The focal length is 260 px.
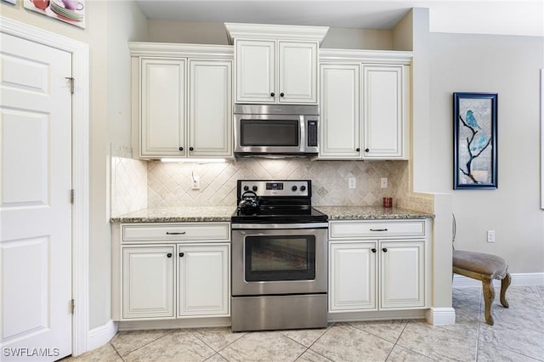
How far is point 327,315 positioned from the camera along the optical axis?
6.97ft

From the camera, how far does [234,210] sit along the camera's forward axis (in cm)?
241

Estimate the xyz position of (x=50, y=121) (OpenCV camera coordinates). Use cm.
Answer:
(-144, -38, 167)

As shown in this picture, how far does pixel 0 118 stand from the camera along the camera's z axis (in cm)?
151

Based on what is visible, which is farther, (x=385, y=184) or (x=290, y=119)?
(x=385, y=184)

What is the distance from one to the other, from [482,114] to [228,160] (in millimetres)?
2819

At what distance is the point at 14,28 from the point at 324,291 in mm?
2705

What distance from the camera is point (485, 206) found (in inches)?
113

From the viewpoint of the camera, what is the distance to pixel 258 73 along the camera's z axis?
224 cm

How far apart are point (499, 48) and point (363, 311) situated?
3219 millimetres

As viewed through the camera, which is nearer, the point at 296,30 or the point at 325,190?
the point at 296,30

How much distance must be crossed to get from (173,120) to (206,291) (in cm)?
147

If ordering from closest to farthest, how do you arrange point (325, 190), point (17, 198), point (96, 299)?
point (17, 198), point (96, 299), point (325, 190)

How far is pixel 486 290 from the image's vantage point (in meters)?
2.14

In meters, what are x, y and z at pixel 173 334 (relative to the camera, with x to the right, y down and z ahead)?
(-0.77, 1.20, 2.00)

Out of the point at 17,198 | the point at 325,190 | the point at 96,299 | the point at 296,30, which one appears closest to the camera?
the point at 17,198

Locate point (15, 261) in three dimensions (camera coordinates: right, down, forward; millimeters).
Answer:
(-1573, 493, 1575)

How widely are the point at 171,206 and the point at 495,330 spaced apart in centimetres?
301

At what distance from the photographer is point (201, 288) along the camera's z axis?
2.00m

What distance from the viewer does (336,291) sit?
209 centimetres

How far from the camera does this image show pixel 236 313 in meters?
2.01

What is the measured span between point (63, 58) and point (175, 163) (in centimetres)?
118
